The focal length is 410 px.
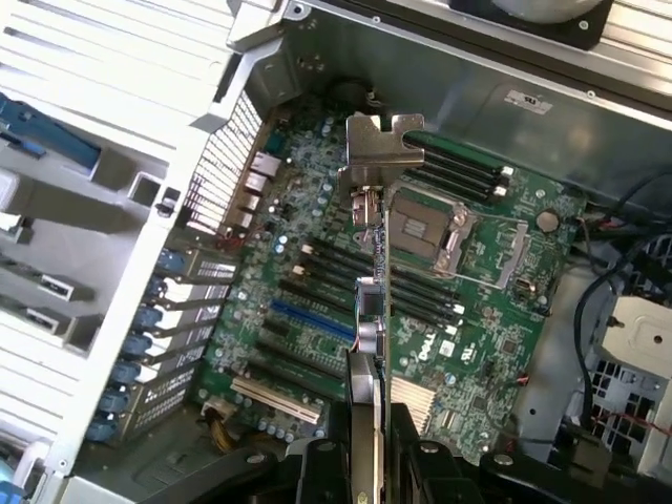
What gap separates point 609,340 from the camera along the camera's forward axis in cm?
29.1

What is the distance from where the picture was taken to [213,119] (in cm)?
26.5

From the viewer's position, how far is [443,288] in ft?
1.253

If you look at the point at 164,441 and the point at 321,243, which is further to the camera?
the point at 321,243

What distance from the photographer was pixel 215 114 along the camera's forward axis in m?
0.269

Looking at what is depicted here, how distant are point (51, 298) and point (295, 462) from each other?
43.3 cm

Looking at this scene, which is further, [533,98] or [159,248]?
[533,98]

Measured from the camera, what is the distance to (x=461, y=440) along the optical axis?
0.369 metres

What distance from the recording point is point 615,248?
0.383 m

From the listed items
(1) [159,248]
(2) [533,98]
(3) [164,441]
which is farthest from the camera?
(3) [164,441]

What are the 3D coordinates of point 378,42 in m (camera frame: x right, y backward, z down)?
(0.029, -0.273, -0.142)

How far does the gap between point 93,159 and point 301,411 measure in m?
0.309

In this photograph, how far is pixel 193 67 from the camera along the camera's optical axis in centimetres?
44.7

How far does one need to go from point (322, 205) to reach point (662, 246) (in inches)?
11.83

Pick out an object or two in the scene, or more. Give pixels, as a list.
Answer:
- silver metal bracket (376, 144)

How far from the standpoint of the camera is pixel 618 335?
0.291 m

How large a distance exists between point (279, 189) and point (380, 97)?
0.128 metres

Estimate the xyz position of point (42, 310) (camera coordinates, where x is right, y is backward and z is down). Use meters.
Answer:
(-0.292, -0.408, 0.053)
